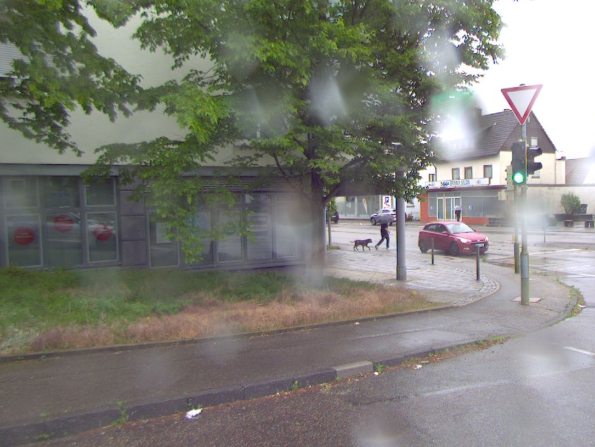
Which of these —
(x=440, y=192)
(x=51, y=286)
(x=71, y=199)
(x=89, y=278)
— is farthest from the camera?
(x=440, y=192)

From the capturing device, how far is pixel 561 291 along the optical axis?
11263 millimetres

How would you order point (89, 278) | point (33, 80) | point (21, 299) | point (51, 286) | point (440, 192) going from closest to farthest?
point (33, 80) → point (21, 299) → point (51, 286) → point (89, 278) → point (440, 192)

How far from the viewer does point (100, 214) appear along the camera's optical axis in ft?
39.2

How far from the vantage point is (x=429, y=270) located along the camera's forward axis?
627 inches

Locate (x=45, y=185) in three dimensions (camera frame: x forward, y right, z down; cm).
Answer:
(1133, -482, -70)

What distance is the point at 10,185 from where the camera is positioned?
36.9 ft

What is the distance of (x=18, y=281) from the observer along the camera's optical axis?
361 inches

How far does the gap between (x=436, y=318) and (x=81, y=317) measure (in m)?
4.89

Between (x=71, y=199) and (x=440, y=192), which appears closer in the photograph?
(x=71, y=199)

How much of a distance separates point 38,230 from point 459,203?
135 ft

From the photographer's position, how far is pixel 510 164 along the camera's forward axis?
33.1 feet

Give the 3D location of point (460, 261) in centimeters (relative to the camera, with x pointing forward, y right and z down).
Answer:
(1883, 590, 130)

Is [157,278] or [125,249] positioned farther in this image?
[125,249]

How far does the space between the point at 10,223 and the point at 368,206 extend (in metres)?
55.2

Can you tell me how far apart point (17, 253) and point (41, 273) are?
7.14ft

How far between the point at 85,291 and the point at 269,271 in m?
4.54

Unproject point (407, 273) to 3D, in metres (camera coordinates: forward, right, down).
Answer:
(15.08, 3.14, 1.38)

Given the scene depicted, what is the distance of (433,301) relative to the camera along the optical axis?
9.42m

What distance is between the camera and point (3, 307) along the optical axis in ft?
23.7

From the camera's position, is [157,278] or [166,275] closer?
[157,278]

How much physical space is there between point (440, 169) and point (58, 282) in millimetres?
50612

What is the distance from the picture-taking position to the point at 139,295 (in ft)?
27.3
